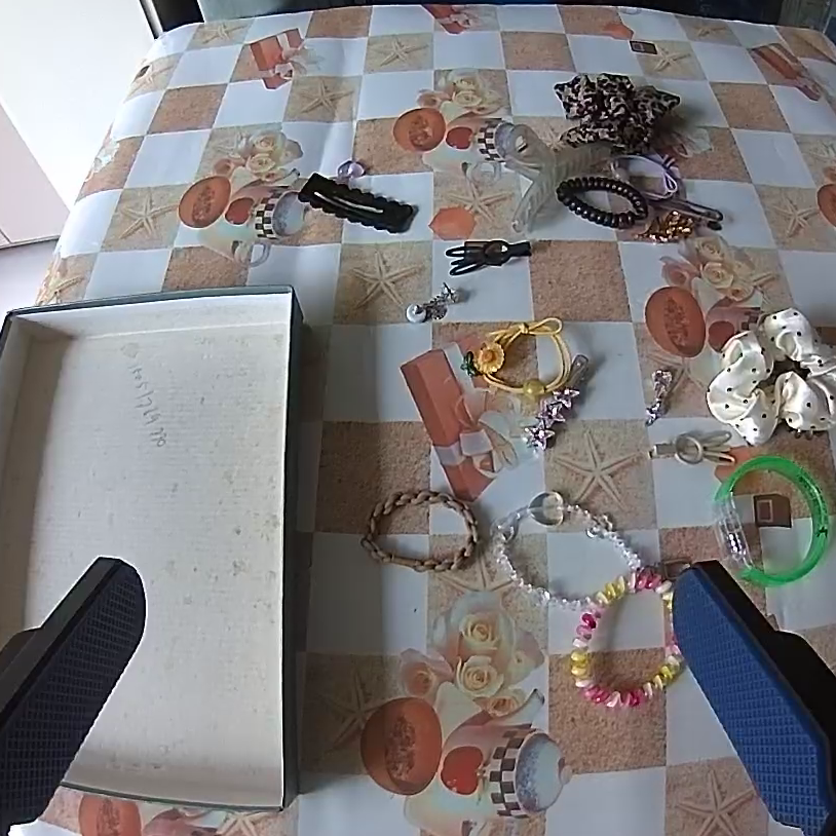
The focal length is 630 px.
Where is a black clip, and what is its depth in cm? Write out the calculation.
Pixel: (469, 256)
Edges: (452, 260), (529, 242)
Apparent size = √((529 - 452)² + (260 - 242)²) = 79 px
Real size ≈ 5.2 cm
Depth = focal length × real size / apparent size = 630 × 5.2 / 79 = 41.5 cm
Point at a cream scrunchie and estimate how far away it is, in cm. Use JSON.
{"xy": [811, 395], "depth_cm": 30.7}
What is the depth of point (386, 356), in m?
0.39
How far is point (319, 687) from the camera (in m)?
0.30
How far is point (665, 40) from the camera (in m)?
0.52
